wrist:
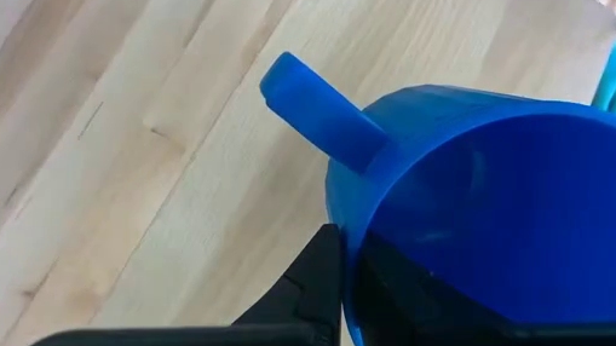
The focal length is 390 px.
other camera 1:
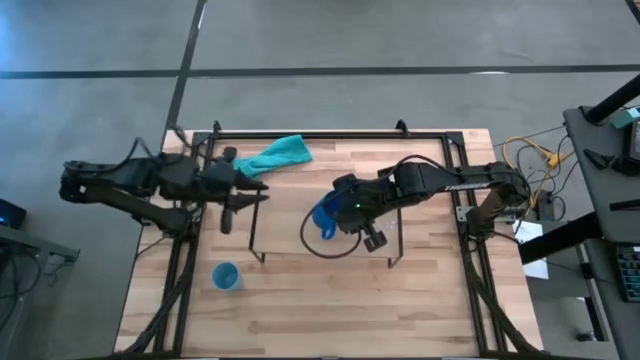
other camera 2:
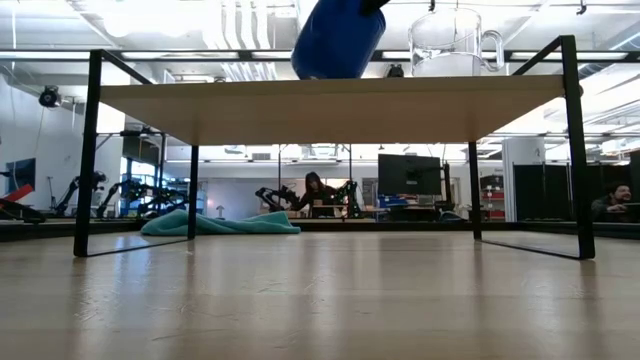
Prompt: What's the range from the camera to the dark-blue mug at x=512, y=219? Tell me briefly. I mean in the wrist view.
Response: 14.5 centimetres from the camera.

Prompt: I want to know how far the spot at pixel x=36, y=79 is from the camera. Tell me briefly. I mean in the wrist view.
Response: Roughly 32.2 centimetres.

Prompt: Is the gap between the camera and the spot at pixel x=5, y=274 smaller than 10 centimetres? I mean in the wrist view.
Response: Nope

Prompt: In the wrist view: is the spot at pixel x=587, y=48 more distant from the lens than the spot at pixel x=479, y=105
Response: Yep

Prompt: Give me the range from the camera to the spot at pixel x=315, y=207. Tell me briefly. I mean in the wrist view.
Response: Close to 20.8 centimetres.

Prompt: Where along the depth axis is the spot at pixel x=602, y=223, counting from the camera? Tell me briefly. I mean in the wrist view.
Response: Close to 11.5 centimetres.

